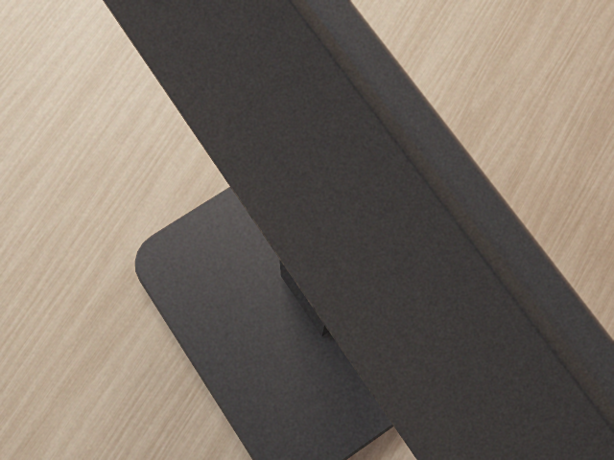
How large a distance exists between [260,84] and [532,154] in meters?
0.443

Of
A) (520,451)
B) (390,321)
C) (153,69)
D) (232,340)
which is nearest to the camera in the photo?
(520,451)

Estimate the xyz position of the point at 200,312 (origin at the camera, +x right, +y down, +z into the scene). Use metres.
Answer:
(-0.079, 0.062, 0.605)

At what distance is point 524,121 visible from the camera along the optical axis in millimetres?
661

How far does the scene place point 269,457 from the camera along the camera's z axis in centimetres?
57.8

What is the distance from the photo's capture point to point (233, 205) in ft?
2.062

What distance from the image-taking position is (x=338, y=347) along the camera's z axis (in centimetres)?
60.0

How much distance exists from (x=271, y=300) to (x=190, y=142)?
0.147 m

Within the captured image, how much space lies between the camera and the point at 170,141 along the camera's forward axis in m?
0.653

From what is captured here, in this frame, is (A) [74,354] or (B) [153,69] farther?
(A) [74,354]

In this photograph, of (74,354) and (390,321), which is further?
(74,354)

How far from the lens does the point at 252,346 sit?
1.966ft

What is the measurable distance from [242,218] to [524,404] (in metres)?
0.440

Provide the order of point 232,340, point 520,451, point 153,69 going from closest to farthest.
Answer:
point 520,451 < point 153,69 < point 232,340

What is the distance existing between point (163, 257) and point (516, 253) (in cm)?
48.2

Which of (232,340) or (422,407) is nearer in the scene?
(422,407)

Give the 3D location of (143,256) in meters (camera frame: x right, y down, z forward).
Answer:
(-0.124, 0.020, 0.617)

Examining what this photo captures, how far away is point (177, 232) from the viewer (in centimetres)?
62.2

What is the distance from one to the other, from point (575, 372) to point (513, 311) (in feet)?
0.057

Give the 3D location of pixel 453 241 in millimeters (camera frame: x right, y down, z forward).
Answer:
(32, 2, 177)

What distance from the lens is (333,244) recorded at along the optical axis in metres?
0.302

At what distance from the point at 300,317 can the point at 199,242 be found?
0.097 m

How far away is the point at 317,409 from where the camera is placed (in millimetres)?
587
